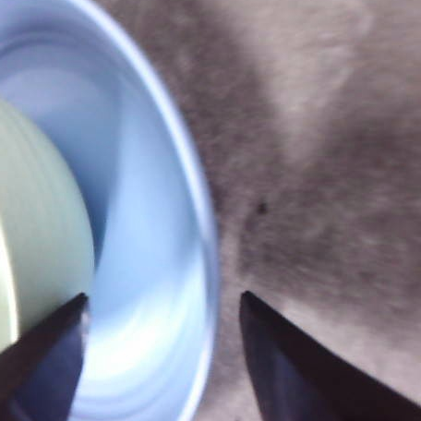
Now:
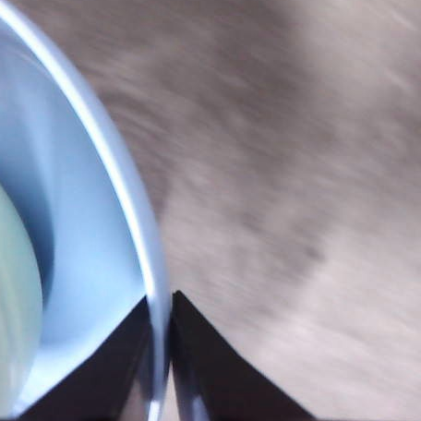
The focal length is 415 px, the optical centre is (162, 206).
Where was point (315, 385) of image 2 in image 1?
hidden
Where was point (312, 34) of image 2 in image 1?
out of view
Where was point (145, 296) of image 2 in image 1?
moved
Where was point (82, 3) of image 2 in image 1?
out of view
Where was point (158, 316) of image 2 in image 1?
moved
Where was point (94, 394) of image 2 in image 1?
on the gripper
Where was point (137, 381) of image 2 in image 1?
on the gripper
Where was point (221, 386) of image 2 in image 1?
on the gripper
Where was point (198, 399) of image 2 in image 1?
on the gripper
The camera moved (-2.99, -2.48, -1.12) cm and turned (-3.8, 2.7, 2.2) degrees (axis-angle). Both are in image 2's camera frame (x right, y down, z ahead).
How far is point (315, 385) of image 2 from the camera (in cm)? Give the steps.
In image 1: hidden, so can't triangulate
Depth by eye ≈ 16.0 cm
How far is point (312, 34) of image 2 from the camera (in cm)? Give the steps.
In image 1: out of view, so can't triangulate
Depth by eye ≈ 13.2 cm
